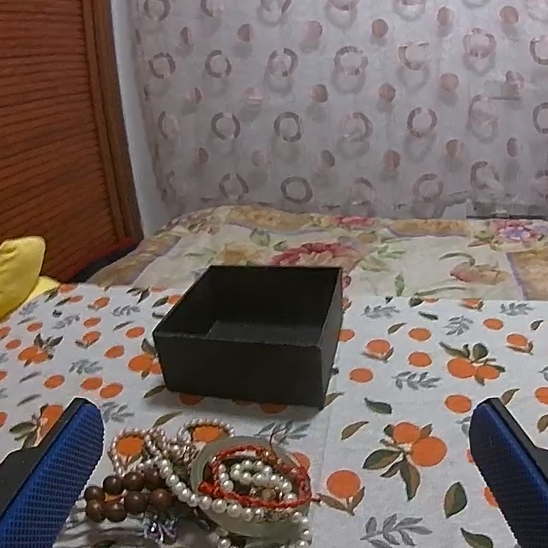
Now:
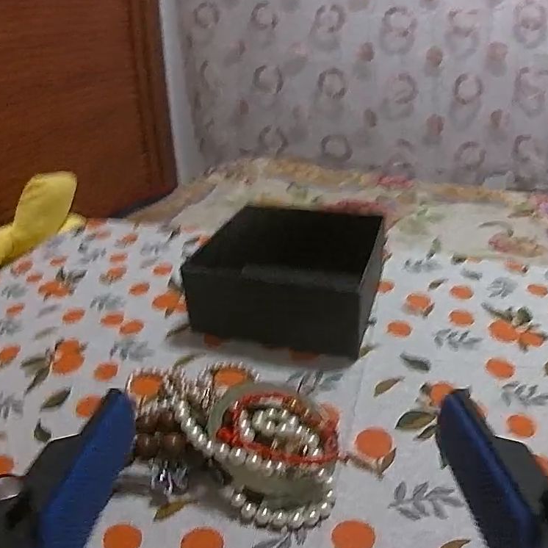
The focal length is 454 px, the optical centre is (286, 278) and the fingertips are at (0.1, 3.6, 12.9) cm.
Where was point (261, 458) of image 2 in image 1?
[241, 505]
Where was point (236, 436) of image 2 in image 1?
[216, 488]
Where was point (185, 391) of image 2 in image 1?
[166, 448]
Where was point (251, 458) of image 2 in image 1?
[232, 506]
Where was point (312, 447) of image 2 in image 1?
[287, 492]
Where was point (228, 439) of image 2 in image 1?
[210, 492]
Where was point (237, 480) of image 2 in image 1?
[221, 527]
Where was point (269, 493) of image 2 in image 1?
[251, 536]
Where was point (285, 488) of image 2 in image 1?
[265, 531]
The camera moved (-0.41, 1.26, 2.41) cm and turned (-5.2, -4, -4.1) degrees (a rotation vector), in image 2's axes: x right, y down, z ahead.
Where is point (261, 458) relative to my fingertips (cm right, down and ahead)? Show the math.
Same point in image 1: (241, 505)
Lens distortion: too large to triangulate
Depth ≈ 20.0 cm
Right of the camera ≈ -1.1 cm
Down from the camera ≈ 8.4 cm
From the fingertips = (right, down, depth) - fingertips = (-1.1, 8.4, 20.0) - (0.1, 3.6, 12.9) = (-1.2, 4.8, 7.1) cm
Between the fingers? no
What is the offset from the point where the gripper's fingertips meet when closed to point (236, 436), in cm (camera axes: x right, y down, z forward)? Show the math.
Same point in image 1: (216, 488)
Lens distortion: too large to triangulate
Depth ≈ 20.8 cm
Right of the camera ≈ -2.4 cm
Down from the camera ≈ 7.6 cm
From the fingertips = (right, down, depth) - fingertips = (-2.4, 7.6, 20.8) - (0.1, 3.6, 12.9) = (-2.5, 4.0, 7.9) cm
Between the fingers? no
